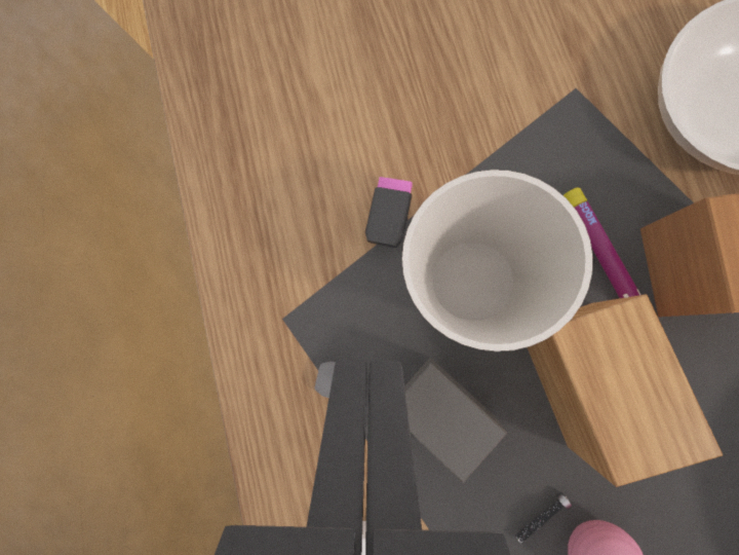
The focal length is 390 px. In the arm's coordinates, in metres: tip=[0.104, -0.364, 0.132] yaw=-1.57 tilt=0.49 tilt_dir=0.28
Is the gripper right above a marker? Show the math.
Marker: pixel (603, 246)
Going straight down, the gripper lands at: (404, 354)
Offset right in the image: about 0.131 m
Offset up in the image: about 0.077 m
Image right, in the arm's axes = (cos(yaw), sin(yaw)) = (cos(-1.57), sin(-1.57)) = (0.001, -1.000)
Image up, in the arm's axes = (-sin(yaw), cos(yaw)) = (1.000, 0.001)
Move = offset right * image right + offset up * image up = 0.131 * (0.001, -1.000) + 0.077 * (1.000, 0.001) = (0.077, -0.131) m
Target = tip + move = (0.104, -0.364) + (0.077, -0.131) = (0.181, -0.495) m
Distance to move = sqrt(0.077^2 + (-0.131)^2) = 0.152 m
Lined up (within 0.02 m)? 0.152 >= 0.02, so no
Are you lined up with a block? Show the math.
Block: pixel (450, 420)
Going straight down, the gripper lands at: (404, 354)
Offset right in the image: about 0.029 m
Offset up in the image: about -0.032 m
Image right, in the arm's axes = (cos(yaw), sin(yaw)) = (cos(-1.57), sin(-1.57)) = (0.001, -1.000)
Image up, in the arm's axes = (-sin(yaw), cos(yaw)) = (1.000, 0.001)
Move = offset right * image right + offset up * image up = 0.029 * (0.001, -1.000) + (-0.032) * (1.000, 0.001) = (-0.032, -0.029) m
Target = tip + move = (0.104, -0.364) + (-0.032, -0.029) = (0.072, -0.393) m
Distance to move = sqrt((-0.032)^2 + (-0.029)^2) = 0.043 m
Lined up (within 0.02 m)? 0.043 >= 0.02, so no
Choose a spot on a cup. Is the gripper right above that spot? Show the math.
Cup: pixel (497, 260)
Going straight down, the gripper lands at: (404, 354)
Offset right in the image: about 0.064 m
Offset up in the image: about 0.068 m
Image right, in the arm's axes = (cos(yaw), sin(yaw)) = (cos(-1.57), sin(-1.57)) = (0.001, -1.000)
Image up, in the arm's axes = (-sin(yaw), cos(yaw)) = (1.000, 0.001)
Move = offset right * image right + offset up * image up = 0.064 * (0.001, -1.000) + 0.068 * (1.000, 0.001) = (0.068, -0.064) m
Target = tip + move = (0.104, -0.364) + (0.068, -0.064) = (0.172, -0.428) m
Distance to move = sqrt(0.068^2 + (-0.064)^2) = 0.093 m
Lined up (within 0.02 m)? 0.093 >= 0.02, so no
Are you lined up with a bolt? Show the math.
Bolt: pixel (543, 518)
Going straight down, the gripper lands at: (404, 354)
Offset right in the image: about 0.090 m
Offset up in the image: about -0.098 m
Image right, in the arm's axes = (cos(yaw), sin(yaw)) = (cos(-1.57), sin(-1.57)) = (0.001, -1.000)
Image up, in the arm's axes = (-sin(yaw), cos(yaw)) = (1.000, 0.001)
Move = offset right * image right + offset up * image up = 0.090 * (0.001, -1.000) + (-0.098) * (1.000, 0.001) = (-0.098, -0.090) m
Target = tip + move = (0.104, -0.364) + (-0.098, -0.090) = (0.006, -0.454) m
Distance to move = sqrt((-0.098)^2 + (-0.090)^2) = 0.133 m
Lined up (within 0.02 m)? 0.133 >= 0.02, so no
